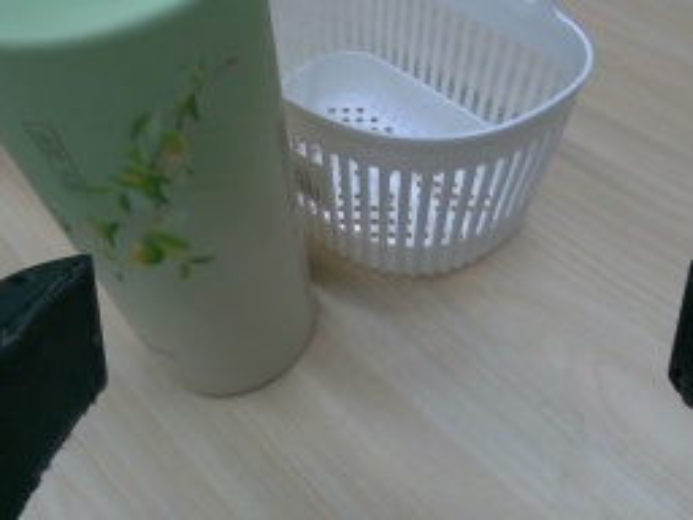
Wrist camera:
Input: Find the difference in distance from the camera, pixel column 648, row 285 versus pixel column 106, row 274.
Output: About 100 mm.
Input: Find the difference in distance from the camera, pixel column 345, row 334 versus the bottle at column 128, row 144.
Output: About 141 mm.
Input: Find the difference in distance from the camera, pixel column 69, row 212 versus pixel column 171, row 117.
Output: About 23 mm.
Input: How far into the scene is the basket at column 439, row 104, counting from the camera?
Output: About 323 mm.
